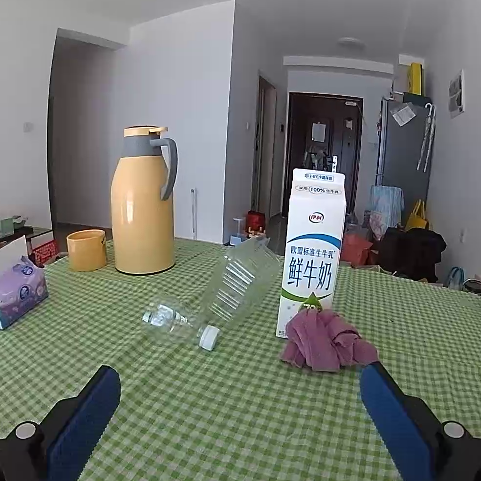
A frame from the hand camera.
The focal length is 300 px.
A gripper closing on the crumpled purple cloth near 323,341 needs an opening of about 7.1 cm.
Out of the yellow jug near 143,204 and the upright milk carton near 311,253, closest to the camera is the upright milk carton.
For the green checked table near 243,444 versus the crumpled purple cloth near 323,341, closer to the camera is the green checked table.
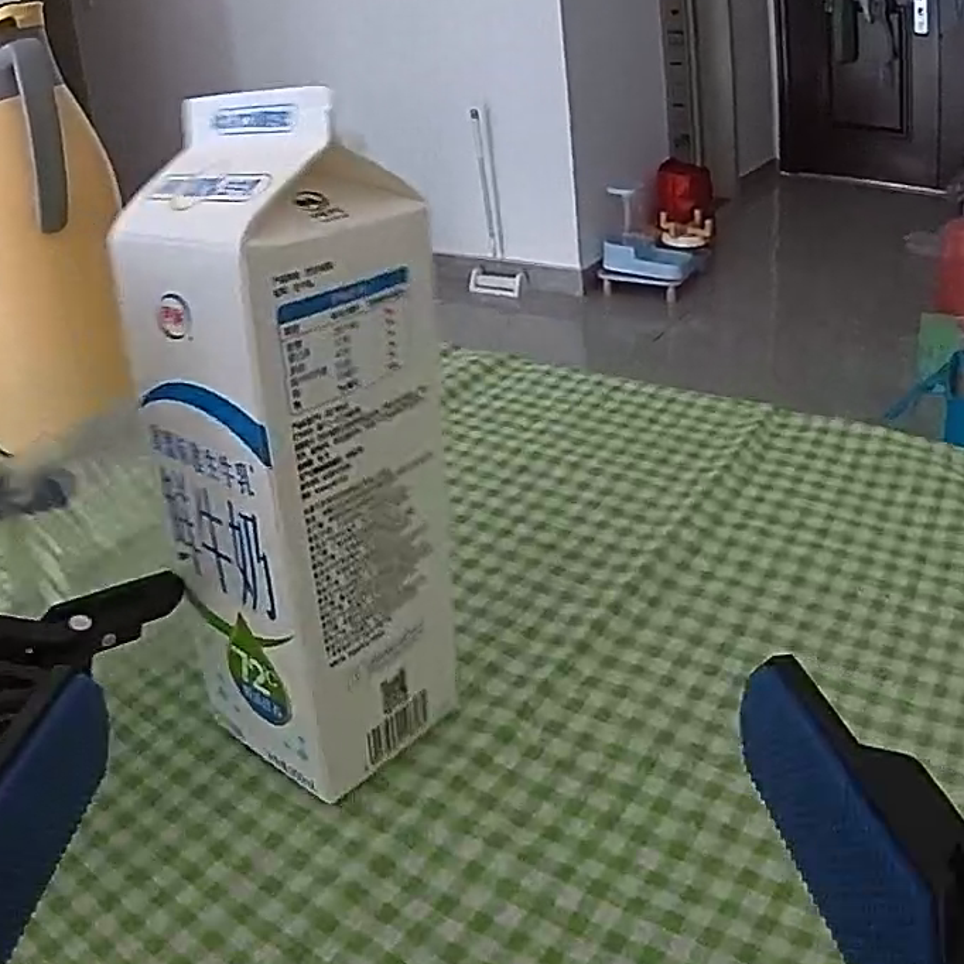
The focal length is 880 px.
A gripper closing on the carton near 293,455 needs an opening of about 9.2 cm.
